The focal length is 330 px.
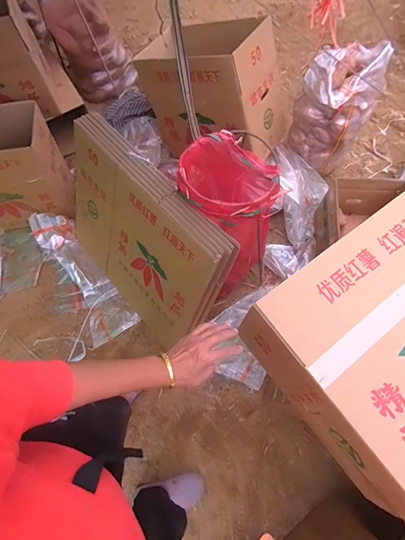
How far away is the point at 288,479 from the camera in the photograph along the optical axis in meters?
1.158

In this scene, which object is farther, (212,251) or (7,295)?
(7,295)

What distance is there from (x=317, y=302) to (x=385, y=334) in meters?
0.127

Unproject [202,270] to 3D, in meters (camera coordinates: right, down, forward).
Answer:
(0.001, 0.001, 0.959)

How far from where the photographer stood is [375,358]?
561 mm

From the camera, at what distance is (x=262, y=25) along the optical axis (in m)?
1.096

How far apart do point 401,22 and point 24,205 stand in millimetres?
2536

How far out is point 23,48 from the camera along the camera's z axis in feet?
4.159

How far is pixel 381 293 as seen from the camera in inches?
23.80

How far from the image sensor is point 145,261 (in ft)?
3.935

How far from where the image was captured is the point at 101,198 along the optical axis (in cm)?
125.1

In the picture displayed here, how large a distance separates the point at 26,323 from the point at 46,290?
0.555ft

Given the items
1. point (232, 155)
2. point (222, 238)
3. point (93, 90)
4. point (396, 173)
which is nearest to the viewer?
point (222, 238)

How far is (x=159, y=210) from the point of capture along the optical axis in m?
1.003

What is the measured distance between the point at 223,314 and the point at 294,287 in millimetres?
773

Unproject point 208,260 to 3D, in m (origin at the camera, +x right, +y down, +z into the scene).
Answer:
(0.017, -0.026, 0.928)

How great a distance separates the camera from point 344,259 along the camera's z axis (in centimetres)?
63.0

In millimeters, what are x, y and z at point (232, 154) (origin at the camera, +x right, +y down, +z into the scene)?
(93, -354, 1005)

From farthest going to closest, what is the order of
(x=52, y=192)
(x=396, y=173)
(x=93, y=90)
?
1. (x=93, y=90)
2. (x=396, y=173)
3. (x=52, y=192)

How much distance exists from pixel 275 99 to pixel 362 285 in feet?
3.302

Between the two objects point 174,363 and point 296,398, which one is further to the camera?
point 296,398

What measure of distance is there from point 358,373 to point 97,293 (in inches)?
46.48

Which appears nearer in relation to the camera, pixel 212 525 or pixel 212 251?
pixel 212 251
